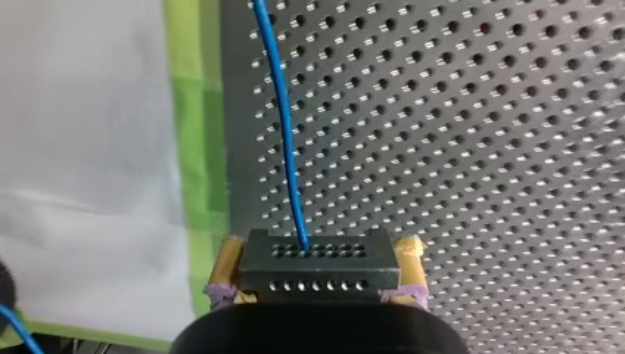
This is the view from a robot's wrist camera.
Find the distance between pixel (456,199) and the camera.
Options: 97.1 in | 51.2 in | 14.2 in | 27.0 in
14.2 in
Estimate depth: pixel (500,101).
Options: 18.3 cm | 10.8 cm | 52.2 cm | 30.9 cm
30.9 cm
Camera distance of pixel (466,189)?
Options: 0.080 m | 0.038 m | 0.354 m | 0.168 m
0.354 m
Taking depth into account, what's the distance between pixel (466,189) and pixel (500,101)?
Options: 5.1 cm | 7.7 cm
7.7 cm
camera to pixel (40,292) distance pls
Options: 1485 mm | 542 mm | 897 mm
542 mm
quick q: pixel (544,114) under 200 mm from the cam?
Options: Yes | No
No
